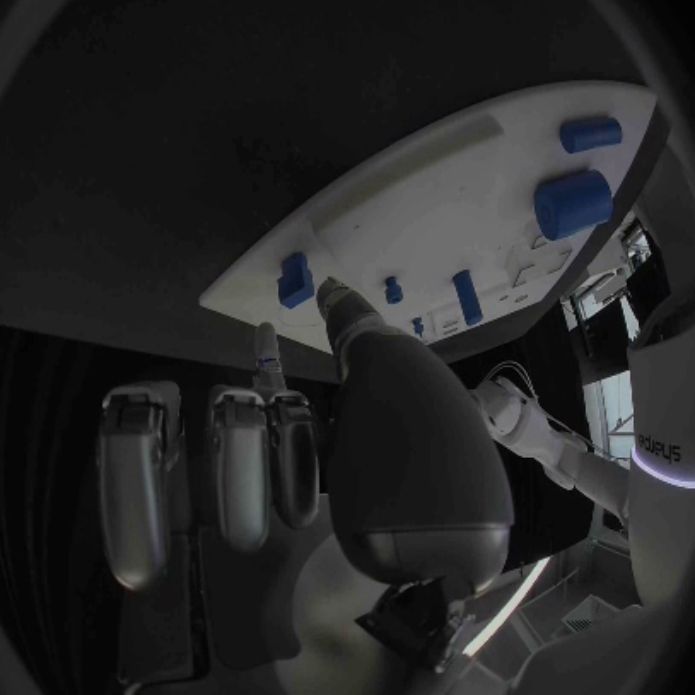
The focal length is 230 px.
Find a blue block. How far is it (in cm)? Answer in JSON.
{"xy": [294, 279], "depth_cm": 14.0}
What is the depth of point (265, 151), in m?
0.088
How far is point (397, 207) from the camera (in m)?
0.105
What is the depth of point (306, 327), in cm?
25.2
